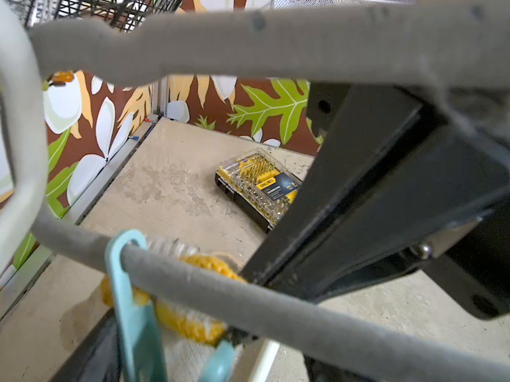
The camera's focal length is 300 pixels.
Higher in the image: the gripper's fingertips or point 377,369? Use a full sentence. In the image, the gripper's fingertips appear higher than point 377,369.
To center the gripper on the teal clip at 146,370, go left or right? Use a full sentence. Relative to the end effector, the teal clip at 146,370 falls on the left.
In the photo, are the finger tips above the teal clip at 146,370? Yes.
